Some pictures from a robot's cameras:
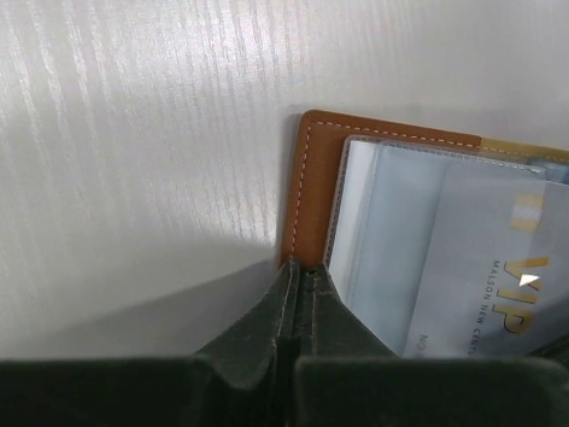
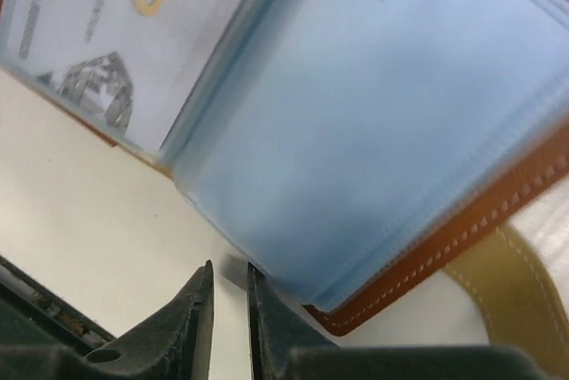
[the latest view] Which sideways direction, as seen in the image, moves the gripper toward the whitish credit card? left
